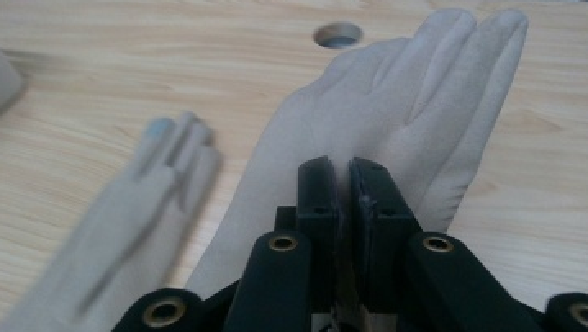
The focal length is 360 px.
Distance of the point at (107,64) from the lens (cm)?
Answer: 38.7 cm.
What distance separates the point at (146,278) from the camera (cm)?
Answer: 22.2 cm.
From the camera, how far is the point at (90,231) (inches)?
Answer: 9.9 in.
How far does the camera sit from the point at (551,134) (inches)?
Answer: 9.8 in.
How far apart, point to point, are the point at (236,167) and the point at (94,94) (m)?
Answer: 0.190 m.
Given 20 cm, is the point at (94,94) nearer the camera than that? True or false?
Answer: False.
